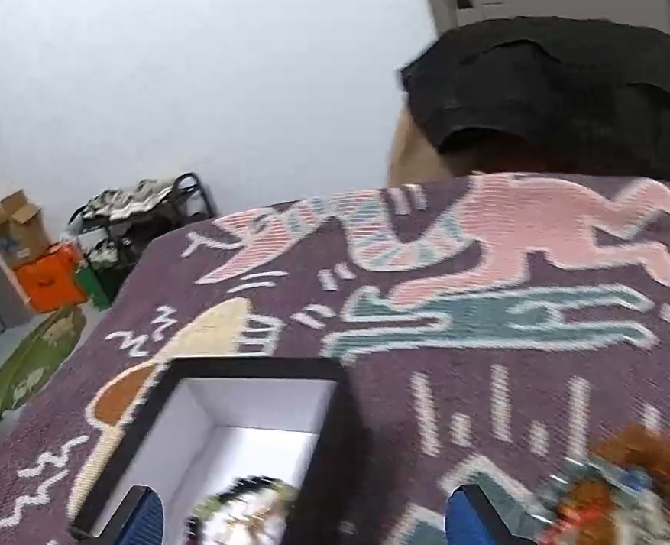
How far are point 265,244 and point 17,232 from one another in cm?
226.9

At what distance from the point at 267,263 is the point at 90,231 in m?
1.757

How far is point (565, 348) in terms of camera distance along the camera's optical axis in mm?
264

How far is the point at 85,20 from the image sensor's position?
1543mm

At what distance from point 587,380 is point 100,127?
2.090 m

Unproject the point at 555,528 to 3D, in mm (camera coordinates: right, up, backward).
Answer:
(91, -96, -152)

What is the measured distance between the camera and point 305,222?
46.4 centimetres

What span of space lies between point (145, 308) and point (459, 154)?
41.5 centimetres

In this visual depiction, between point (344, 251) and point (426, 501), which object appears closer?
point (426, 501)

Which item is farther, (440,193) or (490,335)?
(440,193)

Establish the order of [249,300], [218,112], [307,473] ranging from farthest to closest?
[218,112] > [249,300] > [307,473]

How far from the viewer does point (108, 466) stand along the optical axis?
19.5cm

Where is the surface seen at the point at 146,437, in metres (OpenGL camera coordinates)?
(-0.098, -0.083, -0.220)

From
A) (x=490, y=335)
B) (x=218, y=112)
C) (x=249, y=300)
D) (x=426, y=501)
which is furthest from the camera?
(x=218, y=112)

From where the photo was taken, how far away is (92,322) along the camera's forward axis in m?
2.086

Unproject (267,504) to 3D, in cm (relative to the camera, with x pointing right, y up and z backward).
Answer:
(-3.4, -11.7, -21.7)

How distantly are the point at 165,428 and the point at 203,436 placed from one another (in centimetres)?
3.6

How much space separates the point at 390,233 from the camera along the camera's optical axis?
1.412ft

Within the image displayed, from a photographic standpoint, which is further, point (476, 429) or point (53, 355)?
point (53, 355)

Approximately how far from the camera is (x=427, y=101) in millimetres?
573

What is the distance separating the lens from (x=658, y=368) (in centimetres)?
23.0

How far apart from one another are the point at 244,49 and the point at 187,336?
1.491 m

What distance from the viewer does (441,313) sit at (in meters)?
0.320
